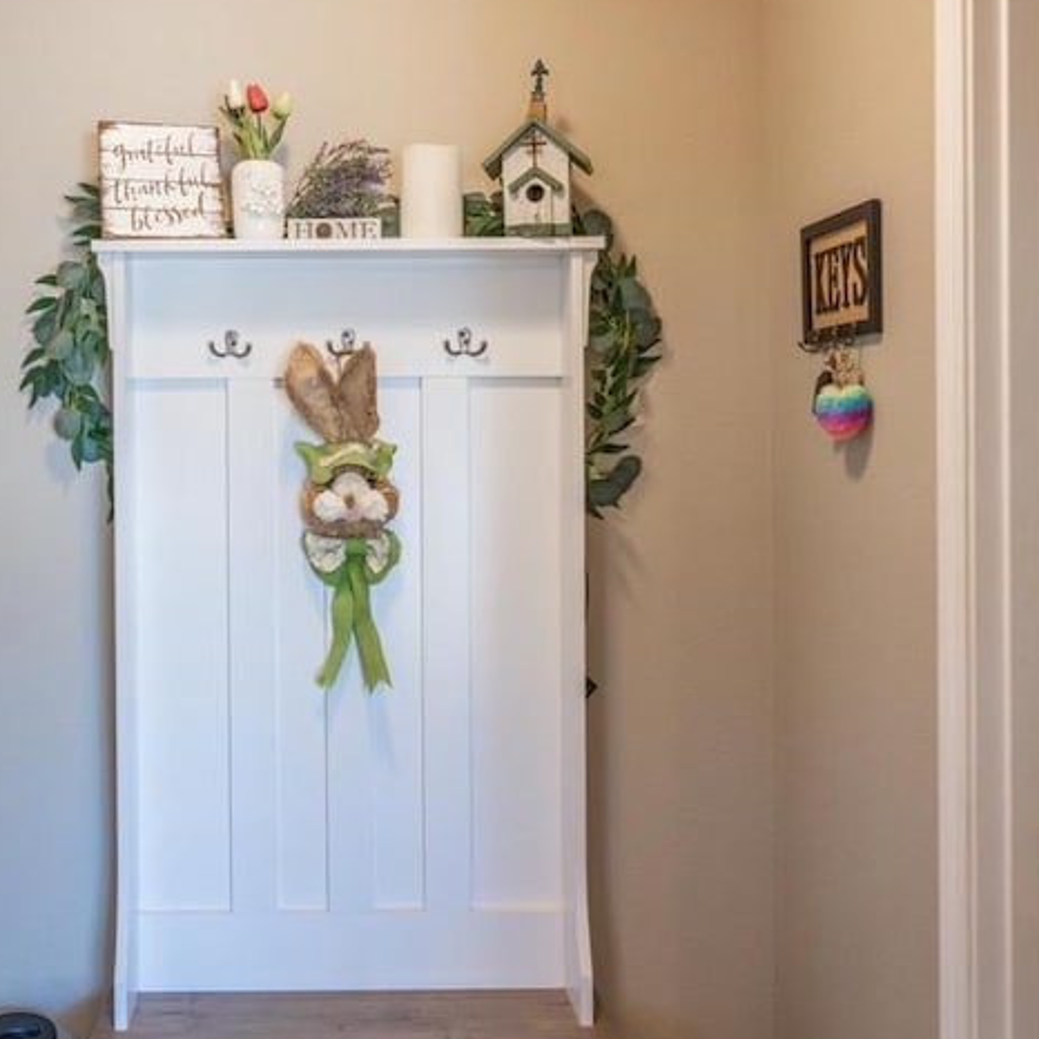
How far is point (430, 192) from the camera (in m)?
2.123
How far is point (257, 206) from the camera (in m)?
2.109
